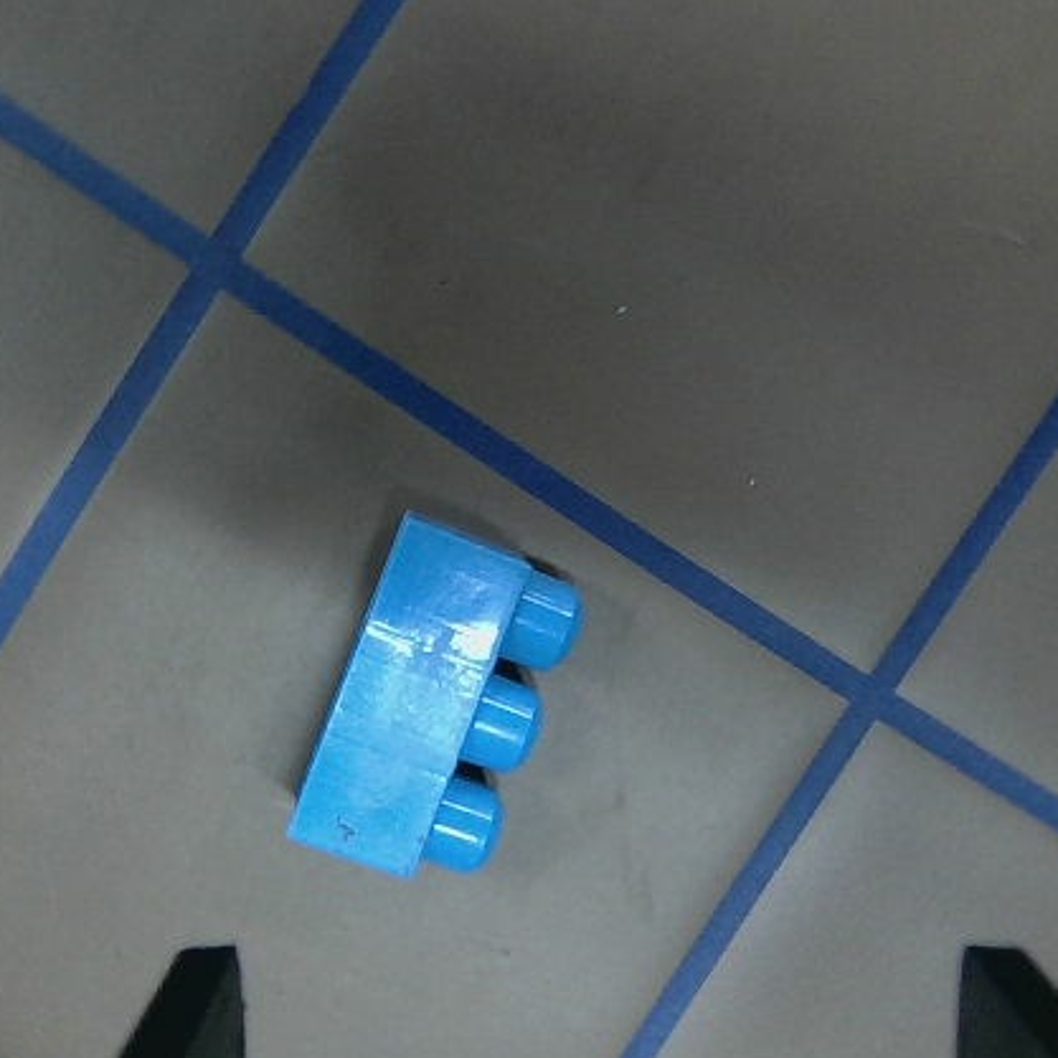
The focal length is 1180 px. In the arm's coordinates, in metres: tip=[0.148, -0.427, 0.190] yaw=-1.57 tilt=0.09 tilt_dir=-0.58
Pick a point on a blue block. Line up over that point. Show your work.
Blue block: pixel (427, 704)
Spot straight below the gripper: (538, 735)
Error right in the picture ≈ -0.030 m
Error up in the picture ≈ 0.010 m
Picture right, in the arm's axes = (cos(yaw), sin(yaw)) = (cos(-1.57), sin(-1.57)) = (0.001, -1.000)
Picture up, in the arm's axes = (-sin(yaw), cos(yaw)) = (1.000, 0.001)
Move = error right * picture right + error up * picture up = -0.030 * (0.001, -1.000) + 0.010 * (1.000, 0.001) = (0.010, 0.030) m
Target = tip + move = (0.148, -0.427) + (0.010, 0.030) = (0.158, -0.397) m
Distance to move = sqrt(0.010^2 + 0.030^2) = 0.032 m
Lined up to begin with (within 0.02 m)? 0.032 >= 0.02, so no
